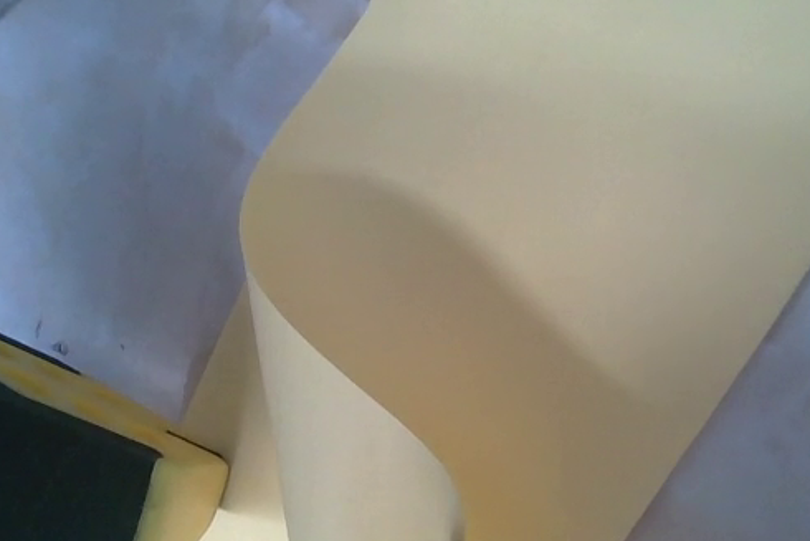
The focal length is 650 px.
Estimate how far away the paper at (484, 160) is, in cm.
12.4
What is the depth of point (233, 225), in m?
0.14
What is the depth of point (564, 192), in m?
0.12
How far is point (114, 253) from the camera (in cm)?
15.9
